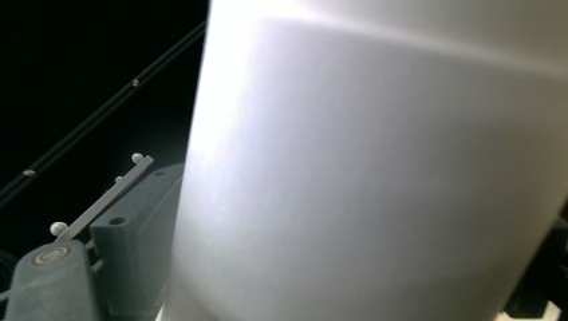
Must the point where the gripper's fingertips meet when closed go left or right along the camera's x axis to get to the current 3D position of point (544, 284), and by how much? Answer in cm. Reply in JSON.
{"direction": "right", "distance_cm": 5.0}

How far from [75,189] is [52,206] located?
0.274ft

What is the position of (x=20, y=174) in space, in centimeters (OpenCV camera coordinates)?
(-82.5, 4.2, 90.8)

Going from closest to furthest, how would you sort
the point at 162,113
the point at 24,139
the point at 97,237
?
1. the point at 97,237
2. the point at 24,139
3. the point at 162,113

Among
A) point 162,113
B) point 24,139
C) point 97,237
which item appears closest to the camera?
point 97,237

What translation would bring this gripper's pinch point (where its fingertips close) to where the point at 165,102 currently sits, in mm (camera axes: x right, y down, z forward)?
(-478, -245, 1047)

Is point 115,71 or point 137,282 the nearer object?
point 137,282

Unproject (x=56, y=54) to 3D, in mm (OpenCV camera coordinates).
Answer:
(-743, -353, 948)

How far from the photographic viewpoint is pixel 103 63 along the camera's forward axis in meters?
1.03

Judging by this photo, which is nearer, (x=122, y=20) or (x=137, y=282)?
(x=137, y=282)

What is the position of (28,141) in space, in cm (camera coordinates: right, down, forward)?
(-80.8, -6.4, 91.7)

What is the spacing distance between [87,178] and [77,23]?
1.742ft

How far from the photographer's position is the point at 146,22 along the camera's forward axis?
1114mm

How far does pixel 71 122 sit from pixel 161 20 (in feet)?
1.69

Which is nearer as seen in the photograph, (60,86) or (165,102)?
(60,86)

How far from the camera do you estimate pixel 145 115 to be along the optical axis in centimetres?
112.2

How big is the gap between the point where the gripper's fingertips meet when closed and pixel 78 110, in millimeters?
1148

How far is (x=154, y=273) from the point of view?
74 mm

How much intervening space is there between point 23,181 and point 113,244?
1.16 meters

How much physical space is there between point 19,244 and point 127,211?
119.2 cm

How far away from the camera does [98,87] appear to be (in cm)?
102.7

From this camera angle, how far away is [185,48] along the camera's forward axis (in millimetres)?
1204

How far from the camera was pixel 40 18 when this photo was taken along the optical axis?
917 millimetres

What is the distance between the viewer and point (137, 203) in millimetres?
73

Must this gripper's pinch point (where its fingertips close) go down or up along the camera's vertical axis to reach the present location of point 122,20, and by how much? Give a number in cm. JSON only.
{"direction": "up", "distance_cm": 52.7}

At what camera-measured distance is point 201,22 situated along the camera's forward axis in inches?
48.93

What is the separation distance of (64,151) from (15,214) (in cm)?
23.6
